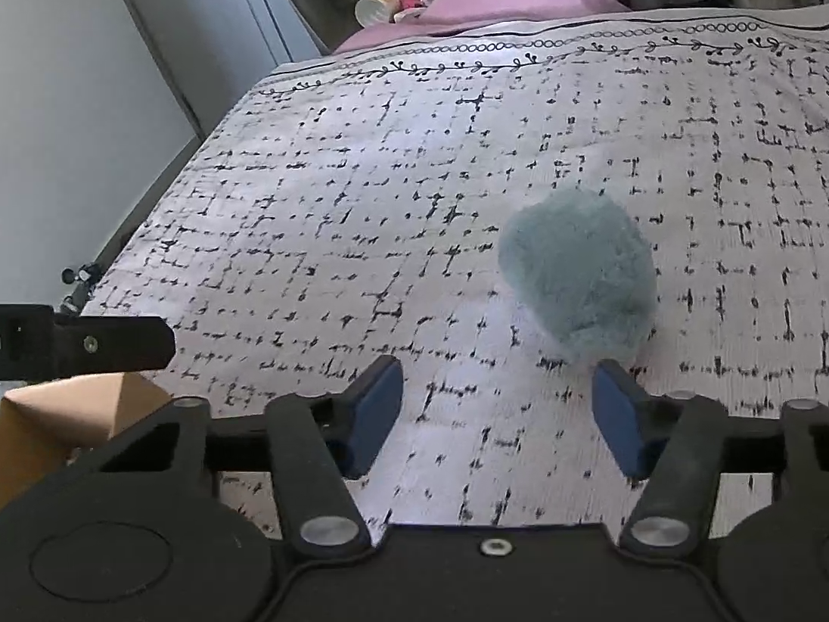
camera frame: the location of the fluffy pale blue plush toy at pixel <575, 257> relative to the brown cardboard box at pixel <45, 421>, as left/right, up/down, forward/back distances?
(a) right: 361 mm, up: 124 mm, back: 26 mm
(b) left: 361 mm, down: 124 mm, back: 26 mm
(c) right: 361 mm, down: 124 mm, back: 26 mm
(d) left: 361 mm, up: 124 mm, back: 26 mm
Answer: (a)
Based on the image, is the fluffy pale blue plush toy at pixel <575, 257> less than 190 mm across?
(a) Yes
(b) No
Answer: (a)
